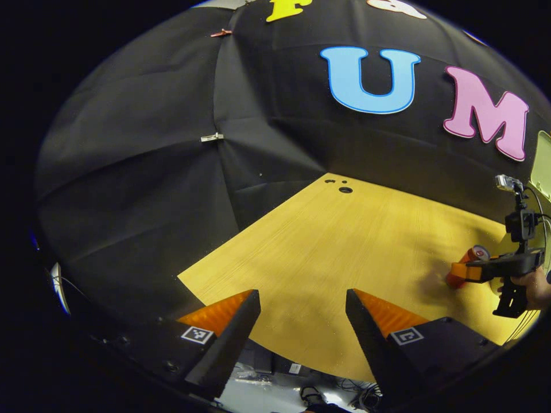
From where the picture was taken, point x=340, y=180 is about 77.0 centimeters away.
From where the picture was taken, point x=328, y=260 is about 37.2 centimeters away.
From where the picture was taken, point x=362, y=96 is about 47.0 centimeters away.
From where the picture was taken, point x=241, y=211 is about 87.6 centimeters away.
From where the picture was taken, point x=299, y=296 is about 29.4 centimeters away.
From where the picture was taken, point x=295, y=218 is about 52.9 centimeters away.
